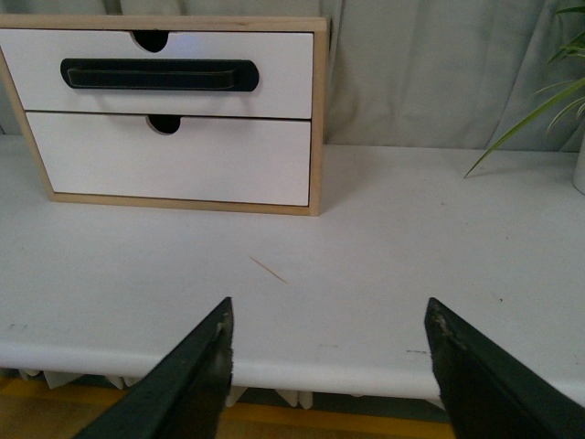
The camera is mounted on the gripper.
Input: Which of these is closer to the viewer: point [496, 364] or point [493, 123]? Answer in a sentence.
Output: Point [496, 364] sits closer.
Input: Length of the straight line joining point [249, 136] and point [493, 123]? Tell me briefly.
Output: 46.1 cm or so.
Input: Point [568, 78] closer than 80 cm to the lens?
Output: Yes.
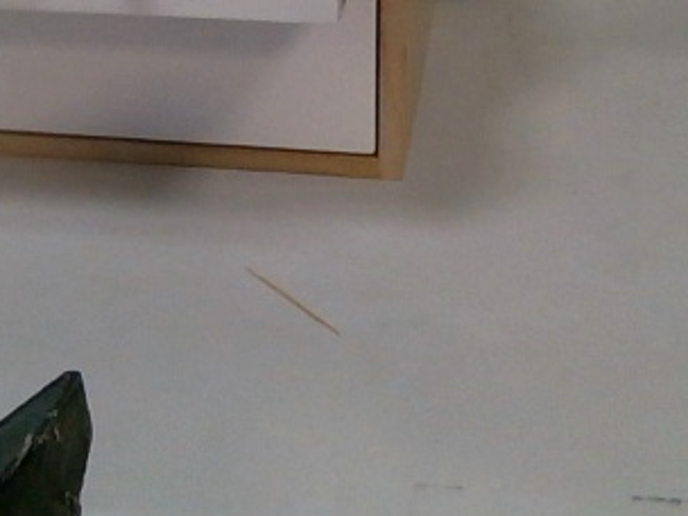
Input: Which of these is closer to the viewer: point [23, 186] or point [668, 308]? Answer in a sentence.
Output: Point [668, 308] sits closer.
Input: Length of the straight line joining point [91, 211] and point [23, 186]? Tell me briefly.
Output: 4.4 cm or so.
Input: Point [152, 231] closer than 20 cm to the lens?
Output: No.
